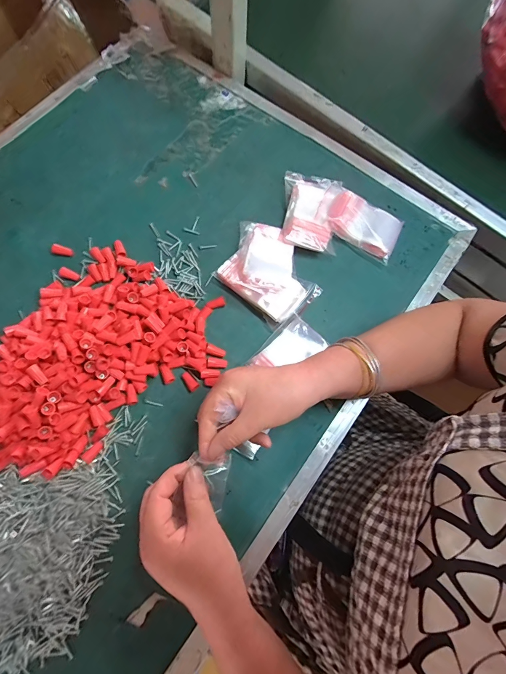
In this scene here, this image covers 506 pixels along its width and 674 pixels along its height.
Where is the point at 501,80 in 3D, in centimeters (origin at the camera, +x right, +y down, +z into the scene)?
(32.1, -33.2, 43.6)

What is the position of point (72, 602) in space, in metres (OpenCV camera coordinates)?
(-0.171, 0.251, 0.319)

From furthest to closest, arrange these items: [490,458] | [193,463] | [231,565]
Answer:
1. [193,463]
2. [231,565]
3. [490,458]

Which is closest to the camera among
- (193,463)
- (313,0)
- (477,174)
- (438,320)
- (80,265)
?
(193,463)

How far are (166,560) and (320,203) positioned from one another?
41.0 cm

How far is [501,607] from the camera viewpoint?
0.188m

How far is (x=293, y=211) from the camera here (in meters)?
0.425

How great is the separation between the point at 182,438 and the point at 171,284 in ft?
0.594

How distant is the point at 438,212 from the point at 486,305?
17.6 centimetres

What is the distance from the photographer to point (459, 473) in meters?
0.226

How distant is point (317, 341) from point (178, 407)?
0.575 ft

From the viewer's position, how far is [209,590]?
0.827 feet

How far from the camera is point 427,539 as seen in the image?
0.225 m

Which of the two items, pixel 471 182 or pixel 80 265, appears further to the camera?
pixel 471 182

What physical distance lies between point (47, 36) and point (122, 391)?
2.842 feet

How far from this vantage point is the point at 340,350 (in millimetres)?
330

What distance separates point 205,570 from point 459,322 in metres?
0.317

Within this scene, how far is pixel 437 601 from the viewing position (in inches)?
8.06

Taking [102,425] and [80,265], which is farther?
[80,265]

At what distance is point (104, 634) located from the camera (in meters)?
0.318

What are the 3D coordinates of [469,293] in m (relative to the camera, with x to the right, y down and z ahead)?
(0.360, -0.073, 0.562)

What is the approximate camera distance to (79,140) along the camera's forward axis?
472mm

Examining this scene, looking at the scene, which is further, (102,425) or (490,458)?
(102,425)
